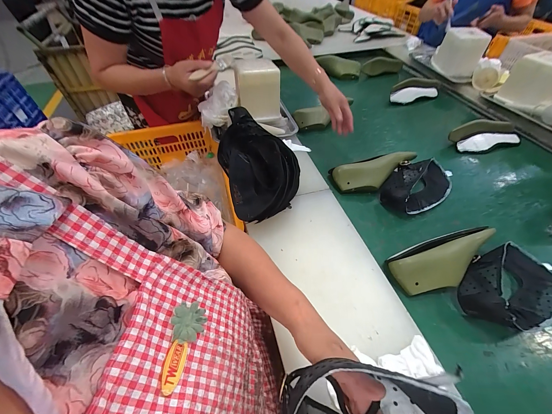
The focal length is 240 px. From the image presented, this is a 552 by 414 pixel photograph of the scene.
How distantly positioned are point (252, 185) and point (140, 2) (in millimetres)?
525

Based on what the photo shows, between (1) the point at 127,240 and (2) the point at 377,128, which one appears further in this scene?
(2) the point at 377,128

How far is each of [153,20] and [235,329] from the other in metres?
0.782

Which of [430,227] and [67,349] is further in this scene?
[430,227]

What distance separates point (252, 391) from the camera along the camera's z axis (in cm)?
27.4

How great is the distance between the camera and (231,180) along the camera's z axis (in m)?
0.635

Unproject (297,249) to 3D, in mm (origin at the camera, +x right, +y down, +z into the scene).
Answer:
(48, 93, 519)

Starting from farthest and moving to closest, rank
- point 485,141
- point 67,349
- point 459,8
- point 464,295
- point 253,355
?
1. point 459,8
2. point 485,141
3. point 464,295
4. point 253,355
5. point 67,349

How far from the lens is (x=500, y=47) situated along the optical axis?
1639 mm

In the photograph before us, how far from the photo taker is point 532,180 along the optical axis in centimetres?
75.3

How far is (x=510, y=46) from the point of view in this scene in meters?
1.781

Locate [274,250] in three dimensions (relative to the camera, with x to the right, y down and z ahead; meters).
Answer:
(-0.002, 0.095, 0.515)

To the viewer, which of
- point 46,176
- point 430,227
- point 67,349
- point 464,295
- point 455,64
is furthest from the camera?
point 455,64

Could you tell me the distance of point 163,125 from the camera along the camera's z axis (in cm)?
97.0

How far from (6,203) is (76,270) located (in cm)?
6.3

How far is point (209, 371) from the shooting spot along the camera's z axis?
0.230 metres

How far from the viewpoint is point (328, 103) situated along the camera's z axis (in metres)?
0.818

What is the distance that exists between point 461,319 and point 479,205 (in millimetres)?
363

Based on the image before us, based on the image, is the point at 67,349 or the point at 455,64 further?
the point at 455,64

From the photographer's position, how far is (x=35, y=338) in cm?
14.1

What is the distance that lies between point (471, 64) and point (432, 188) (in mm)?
858

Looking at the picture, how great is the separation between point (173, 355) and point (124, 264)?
0.308ft

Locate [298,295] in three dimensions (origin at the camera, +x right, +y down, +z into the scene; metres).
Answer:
(0.030, 0.116, 0.309)
